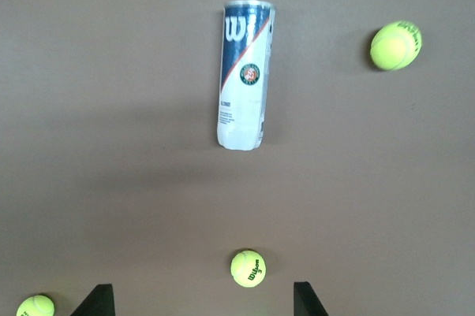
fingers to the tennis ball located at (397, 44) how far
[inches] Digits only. 17.7
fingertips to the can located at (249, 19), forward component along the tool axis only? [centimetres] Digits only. 28.3
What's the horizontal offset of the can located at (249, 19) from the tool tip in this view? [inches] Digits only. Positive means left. -1.9
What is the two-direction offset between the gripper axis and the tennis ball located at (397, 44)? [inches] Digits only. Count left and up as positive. [-10.3, 8.5]
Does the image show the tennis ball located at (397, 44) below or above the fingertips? above
